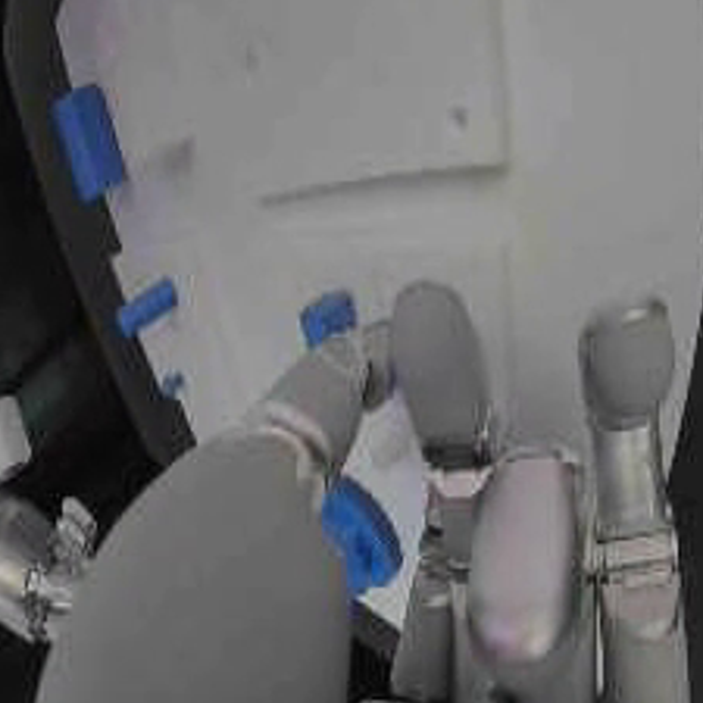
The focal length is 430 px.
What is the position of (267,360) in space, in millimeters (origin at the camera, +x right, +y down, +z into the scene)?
(-45, 3, 225)

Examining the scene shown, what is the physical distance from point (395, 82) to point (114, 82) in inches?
8.39

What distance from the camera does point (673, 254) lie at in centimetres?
8.4

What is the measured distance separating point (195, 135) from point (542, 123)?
15.6 centimetres

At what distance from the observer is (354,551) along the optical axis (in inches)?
8.45

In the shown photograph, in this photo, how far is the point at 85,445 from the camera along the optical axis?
1.10 m

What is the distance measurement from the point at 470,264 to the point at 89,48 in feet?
0.95

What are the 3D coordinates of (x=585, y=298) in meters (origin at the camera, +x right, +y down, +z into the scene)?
(0.062, -0.014, 0.105)

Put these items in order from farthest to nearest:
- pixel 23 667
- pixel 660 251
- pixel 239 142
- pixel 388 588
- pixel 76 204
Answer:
pixel 23 667 → pixel 76 204 → pixel 388 588 → pixel 239 142 → pixel 660 251

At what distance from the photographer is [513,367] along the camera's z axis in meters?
0.12

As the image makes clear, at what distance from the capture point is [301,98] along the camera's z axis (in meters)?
0.14

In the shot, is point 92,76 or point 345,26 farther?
point 92,76

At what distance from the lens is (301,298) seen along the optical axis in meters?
0.18

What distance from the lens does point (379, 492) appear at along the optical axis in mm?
205

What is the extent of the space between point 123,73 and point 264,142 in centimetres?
11.6

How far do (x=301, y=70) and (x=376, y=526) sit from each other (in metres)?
0.16

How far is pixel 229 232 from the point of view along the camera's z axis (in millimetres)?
205

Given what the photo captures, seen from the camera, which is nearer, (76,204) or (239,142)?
(239,142)

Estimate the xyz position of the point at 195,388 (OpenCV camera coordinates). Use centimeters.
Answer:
(-12.0, 2.0, 31.6)

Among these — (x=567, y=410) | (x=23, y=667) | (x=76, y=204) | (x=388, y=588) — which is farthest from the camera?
(x=23, y=667)

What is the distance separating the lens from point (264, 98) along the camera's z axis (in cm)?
14.8

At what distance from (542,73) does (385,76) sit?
4.2 cm

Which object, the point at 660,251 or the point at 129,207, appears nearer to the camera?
the point at 660,251
